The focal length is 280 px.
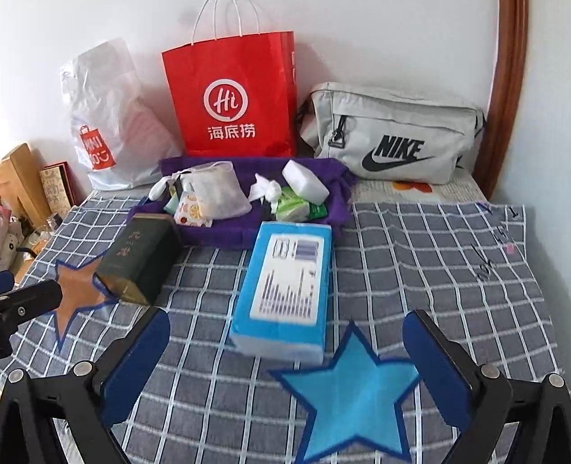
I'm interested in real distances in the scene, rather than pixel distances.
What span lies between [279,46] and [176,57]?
0.627 ft

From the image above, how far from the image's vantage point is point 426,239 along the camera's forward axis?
392 millimetres

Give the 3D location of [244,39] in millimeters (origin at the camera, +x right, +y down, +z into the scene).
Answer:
(-70, -323, 380)

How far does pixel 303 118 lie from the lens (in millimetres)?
530

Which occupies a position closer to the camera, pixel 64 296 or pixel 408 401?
pixel 408 401

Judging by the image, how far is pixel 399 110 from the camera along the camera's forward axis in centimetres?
43.4

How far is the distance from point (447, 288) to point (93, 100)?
0.657 meters

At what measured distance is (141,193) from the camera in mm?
528

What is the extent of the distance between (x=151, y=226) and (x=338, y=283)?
0.265m

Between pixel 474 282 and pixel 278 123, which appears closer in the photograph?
pixel 474 282

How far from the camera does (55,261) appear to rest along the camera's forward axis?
1.277ft

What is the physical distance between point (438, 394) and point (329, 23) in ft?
1.981

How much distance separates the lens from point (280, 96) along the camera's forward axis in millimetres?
448

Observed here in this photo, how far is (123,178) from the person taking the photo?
509 millimetres

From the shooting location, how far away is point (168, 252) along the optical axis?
14.39 inches

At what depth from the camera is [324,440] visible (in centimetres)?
20.3

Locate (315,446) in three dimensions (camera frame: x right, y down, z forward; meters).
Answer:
(0.027, 0.199, 0.200)

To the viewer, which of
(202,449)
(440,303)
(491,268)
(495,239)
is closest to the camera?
(202,449)

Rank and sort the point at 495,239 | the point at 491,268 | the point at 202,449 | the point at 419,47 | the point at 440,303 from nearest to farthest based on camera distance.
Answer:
the point at 202,449 → the point at 440,303 → the point at 491,268 → the point at 495,239 → the point at 419,47

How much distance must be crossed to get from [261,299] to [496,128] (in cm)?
66.1

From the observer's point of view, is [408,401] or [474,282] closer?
[408,401]

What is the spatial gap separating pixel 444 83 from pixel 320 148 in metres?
0.338

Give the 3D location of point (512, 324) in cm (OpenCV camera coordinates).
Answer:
(29.8, 12.2, 25.7)
